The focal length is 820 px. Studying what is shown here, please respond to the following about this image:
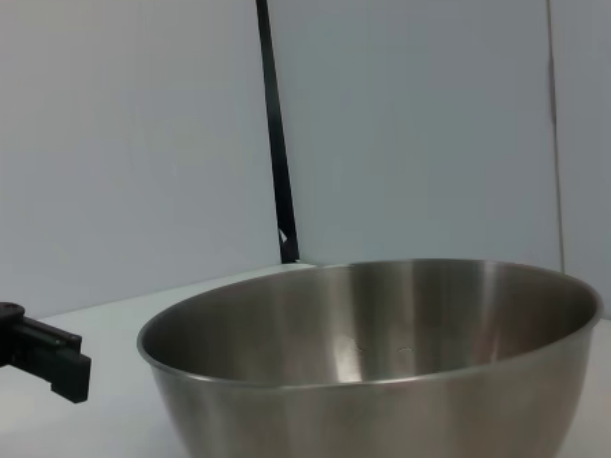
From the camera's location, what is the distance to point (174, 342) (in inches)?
17.07

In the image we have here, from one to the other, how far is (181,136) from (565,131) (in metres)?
0.443

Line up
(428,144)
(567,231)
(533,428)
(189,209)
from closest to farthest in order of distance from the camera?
(533,428) < (567,231) < (428,144) < (189,209)

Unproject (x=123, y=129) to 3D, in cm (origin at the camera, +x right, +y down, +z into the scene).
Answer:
(-20.0, -11.0, 90.4)

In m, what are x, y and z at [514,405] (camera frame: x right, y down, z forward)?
(0.081, 0.068, 0.326)

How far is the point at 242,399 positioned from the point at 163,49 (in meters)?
0.667

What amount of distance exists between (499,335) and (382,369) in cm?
8.0

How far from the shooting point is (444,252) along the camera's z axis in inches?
31.83

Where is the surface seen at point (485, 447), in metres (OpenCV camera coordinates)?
(0.071, 0.086, 0.330)

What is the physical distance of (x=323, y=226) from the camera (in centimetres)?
97.7

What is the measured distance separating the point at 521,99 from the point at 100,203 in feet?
1.503

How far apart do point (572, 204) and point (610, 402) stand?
8.19 inches

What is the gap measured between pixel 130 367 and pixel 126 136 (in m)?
0.325

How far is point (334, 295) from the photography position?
0.511 metres

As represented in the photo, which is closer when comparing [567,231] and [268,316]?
[268,316]

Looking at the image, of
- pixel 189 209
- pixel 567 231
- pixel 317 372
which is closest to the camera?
pixel 317 372

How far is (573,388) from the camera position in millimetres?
355

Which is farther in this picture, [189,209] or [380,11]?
[189,209]

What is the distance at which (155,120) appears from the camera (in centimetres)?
92.2

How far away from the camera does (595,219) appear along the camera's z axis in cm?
65.8

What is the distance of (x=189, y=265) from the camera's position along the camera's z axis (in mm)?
969

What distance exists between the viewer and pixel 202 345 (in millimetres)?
459

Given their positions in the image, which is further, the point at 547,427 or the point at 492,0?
the point at 492,0
